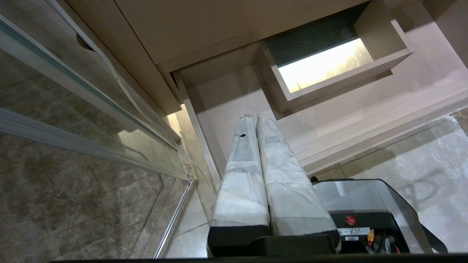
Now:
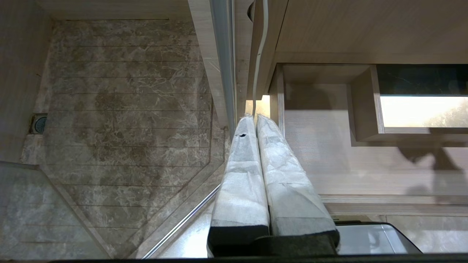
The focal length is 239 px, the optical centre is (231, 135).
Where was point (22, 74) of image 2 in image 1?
out of view
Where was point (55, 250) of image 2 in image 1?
out of view
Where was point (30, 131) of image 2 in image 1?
out of view
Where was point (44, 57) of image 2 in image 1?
out of view
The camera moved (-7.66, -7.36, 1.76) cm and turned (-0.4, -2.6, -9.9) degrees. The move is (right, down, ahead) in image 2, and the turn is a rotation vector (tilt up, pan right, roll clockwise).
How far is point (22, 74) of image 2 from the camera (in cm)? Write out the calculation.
Match in image 1: out of view, so can't triangulate
Depth by eye ≈ 102.1 cm
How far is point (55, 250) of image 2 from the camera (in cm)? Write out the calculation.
Match in image 1: out of view, so can't triangulate
Depth by eye ≈ 91.5 cm
